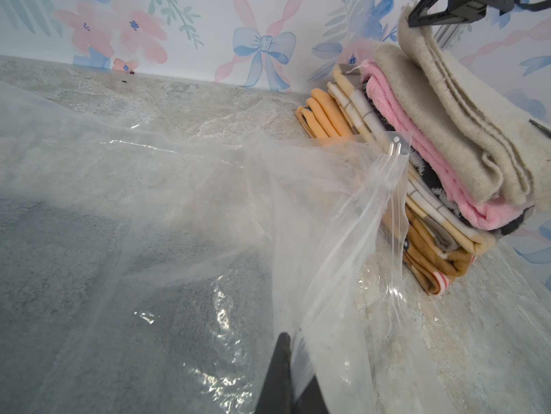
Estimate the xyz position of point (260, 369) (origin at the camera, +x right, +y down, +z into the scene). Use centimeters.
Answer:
(-1.4, 15.1, 22.9)

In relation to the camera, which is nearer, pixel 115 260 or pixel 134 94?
pixel 115 260

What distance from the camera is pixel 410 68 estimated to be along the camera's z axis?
1.175ft

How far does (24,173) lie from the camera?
0.894 ft

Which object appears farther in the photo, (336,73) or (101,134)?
(336,73)

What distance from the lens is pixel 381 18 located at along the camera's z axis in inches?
21.64

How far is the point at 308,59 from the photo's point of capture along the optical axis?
563 mm

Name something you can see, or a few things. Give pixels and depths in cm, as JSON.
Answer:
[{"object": "black tag", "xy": [547, 132], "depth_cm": 29.2}, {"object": "grey blanket", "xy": [55, 268], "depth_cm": 23.0}]

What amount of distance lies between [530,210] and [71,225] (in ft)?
1.861

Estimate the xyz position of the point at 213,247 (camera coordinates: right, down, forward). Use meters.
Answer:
(-0.074, 0.046, 0.287)

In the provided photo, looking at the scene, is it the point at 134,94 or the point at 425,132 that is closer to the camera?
the point at 425,132

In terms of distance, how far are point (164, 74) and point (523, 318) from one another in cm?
79.7

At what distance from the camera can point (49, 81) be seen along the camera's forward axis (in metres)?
0.359

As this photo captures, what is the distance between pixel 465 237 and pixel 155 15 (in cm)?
59.3

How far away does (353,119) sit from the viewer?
0.455m

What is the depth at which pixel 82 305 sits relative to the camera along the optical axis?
0.720ft

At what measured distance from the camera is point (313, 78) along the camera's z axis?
60.7 cm

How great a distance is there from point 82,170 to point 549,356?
2.447ft
